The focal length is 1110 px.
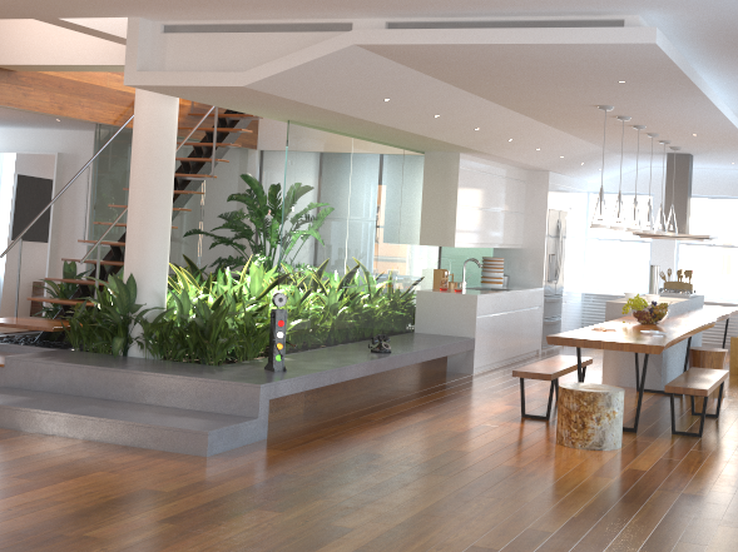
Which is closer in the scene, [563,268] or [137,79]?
[137,79]

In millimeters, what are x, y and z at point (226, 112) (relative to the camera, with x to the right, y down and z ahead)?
(-1491, -1723, 11726)

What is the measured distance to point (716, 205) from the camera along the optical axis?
50.4 ft

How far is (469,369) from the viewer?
449 inches

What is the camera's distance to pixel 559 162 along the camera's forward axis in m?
13.0

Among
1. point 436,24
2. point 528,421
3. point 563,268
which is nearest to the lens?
point 436,24

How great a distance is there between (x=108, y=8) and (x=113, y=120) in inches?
149

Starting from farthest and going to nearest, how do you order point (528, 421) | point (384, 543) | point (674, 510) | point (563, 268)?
point (563, 268), point (528, 421), point (674, 510), point (384, 543)

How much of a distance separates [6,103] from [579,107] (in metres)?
4.71

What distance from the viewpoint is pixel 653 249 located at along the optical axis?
51.2ft

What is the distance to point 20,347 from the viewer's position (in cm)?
896

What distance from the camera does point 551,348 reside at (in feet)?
46.9

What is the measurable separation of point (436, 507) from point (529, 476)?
40.6 inches

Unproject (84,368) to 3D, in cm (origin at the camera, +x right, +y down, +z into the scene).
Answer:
(-197, 64, 802)

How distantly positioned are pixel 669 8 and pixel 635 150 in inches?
288

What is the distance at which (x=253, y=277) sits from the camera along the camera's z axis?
30.8ft

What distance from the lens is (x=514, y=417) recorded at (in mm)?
8839

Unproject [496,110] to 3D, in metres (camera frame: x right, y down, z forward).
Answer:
(1.09, -1.41, 9.36)

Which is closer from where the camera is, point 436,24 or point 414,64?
point 436,24

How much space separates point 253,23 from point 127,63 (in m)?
0.89

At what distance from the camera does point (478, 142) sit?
34.6 ft

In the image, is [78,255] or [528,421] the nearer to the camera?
[528,421]

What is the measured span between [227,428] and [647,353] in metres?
3.24
